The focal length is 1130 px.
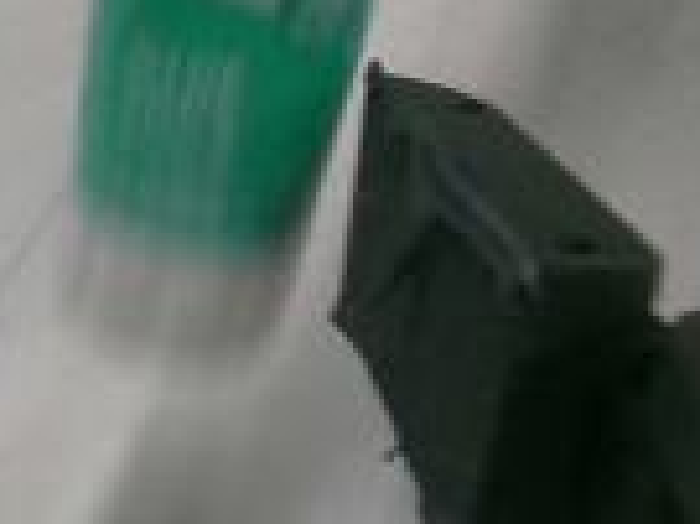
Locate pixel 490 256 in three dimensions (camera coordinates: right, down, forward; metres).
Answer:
(0.010, 0.000, 0.088)

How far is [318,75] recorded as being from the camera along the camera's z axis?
10.2 centimetres

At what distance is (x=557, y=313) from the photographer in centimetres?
8.4

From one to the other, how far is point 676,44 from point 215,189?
11.9cm

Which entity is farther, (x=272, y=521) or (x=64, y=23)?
(x=64, y=23)

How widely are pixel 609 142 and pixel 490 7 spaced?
0.033 m

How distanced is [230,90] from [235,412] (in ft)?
0.202

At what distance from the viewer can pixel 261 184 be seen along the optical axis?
0.106 meters

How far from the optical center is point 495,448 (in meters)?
0.089

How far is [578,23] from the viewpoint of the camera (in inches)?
8.12

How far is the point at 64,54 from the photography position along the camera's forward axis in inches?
7.35

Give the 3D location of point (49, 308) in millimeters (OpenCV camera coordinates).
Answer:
(-44, 7, 159)

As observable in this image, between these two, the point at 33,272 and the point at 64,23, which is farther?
the point at 64,23

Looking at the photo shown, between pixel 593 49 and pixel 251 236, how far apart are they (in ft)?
0.360

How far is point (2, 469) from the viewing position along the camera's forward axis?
0.475 feet

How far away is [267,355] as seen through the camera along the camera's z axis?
161mm

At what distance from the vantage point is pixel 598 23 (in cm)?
20.7

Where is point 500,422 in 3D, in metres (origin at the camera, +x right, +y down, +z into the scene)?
(0.010, 0.012, 0.088)
